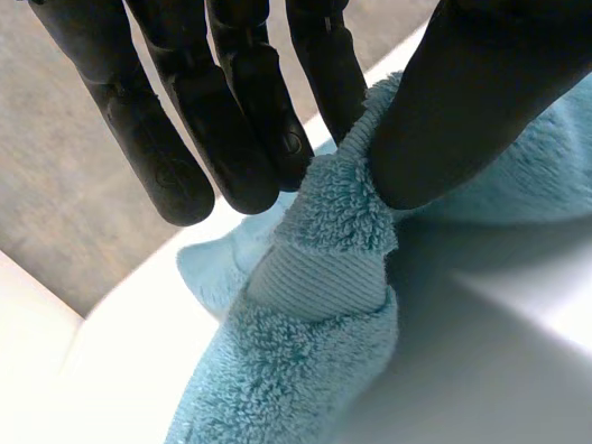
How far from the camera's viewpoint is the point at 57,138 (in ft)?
1.960

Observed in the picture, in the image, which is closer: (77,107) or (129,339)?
(129,339)

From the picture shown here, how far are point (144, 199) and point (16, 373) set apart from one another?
0.275 metres

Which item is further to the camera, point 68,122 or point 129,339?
point 68,122

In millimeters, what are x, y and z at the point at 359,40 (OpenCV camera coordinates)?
(96, -274, 660)

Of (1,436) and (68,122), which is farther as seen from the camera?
(68,122)

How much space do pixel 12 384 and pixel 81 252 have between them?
0.750 feet

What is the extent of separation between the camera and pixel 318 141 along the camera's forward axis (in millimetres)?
576

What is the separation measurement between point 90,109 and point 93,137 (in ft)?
0.124

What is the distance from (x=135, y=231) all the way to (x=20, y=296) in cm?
16.7

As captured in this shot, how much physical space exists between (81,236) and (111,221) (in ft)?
0.156

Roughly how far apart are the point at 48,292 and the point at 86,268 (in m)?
0.058

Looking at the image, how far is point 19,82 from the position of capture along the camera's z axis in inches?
22.42

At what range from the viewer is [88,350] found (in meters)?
0.516

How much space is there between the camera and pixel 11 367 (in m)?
0.469

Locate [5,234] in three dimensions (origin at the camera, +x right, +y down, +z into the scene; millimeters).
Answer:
(-406, 18, 614)

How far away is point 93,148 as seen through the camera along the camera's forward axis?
611 millimetres

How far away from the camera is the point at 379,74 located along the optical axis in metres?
0.617

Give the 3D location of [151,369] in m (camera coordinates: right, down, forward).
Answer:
(-0.123, 0.125, 0.376)

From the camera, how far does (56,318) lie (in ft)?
1.958

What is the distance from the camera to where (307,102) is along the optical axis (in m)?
0.665
